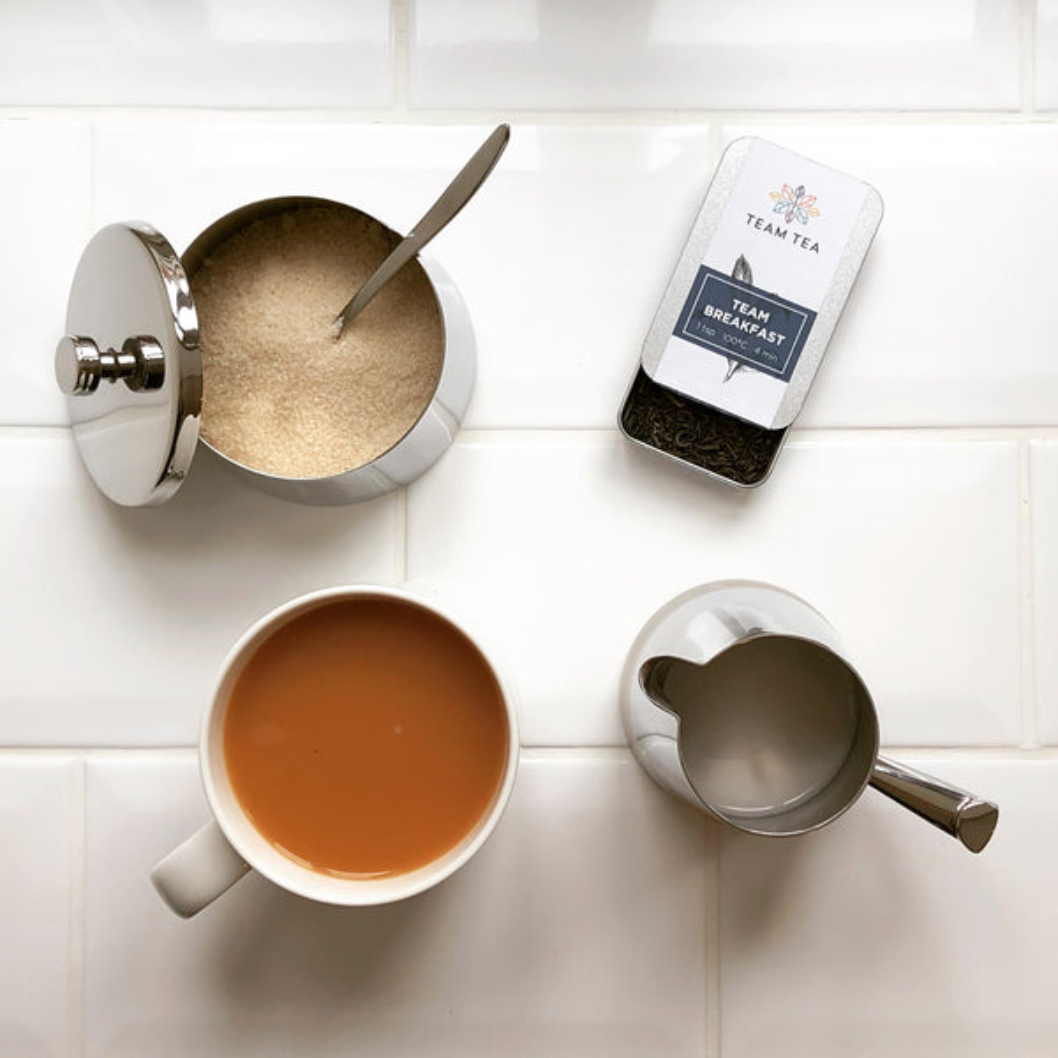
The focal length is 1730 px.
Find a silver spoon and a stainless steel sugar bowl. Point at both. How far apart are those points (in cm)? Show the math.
Silver spoon: pixel (429, 224), depth ~ 48.4 cm
Stainless steel sugar bowl: pixel (164, 369), depth ~ 47.2 cm
Difference in the image plane ~ 8.3 cm
Depth difference = 48.4 - 47.2 = 1.2 cm
Straight-line distance = sqrt(difference in the image plane**2 + depth difference**2) = sqrt(8.3**2 + 1.2**2) = 8.4 cm
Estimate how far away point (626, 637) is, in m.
0.53
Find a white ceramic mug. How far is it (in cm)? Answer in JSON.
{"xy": [240, 833], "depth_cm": 48.8}
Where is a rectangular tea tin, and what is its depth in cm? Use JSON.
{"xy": [748, 311], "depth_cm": 52.5}
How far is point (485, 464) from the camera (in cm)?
53.4
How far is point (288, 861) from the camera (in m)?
0.49
